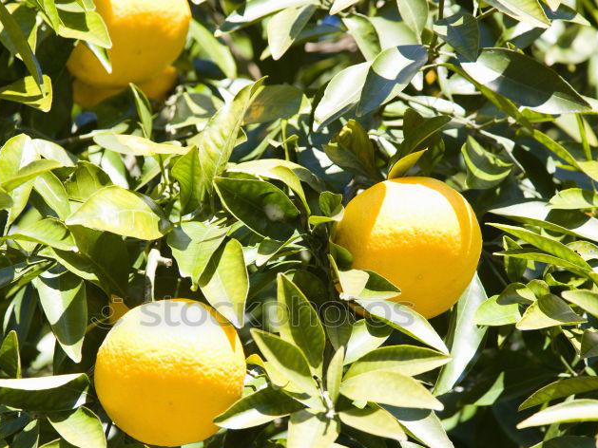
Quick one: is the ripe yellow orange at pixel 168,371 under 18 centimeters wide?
Yes
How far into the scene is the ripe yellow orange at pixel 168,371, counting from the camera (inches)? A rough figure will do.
28
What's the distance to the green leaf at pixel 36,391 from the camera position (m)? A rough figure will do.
0.73
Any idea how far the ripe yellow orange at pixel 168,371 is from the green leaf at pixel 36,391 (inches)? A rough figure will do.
3
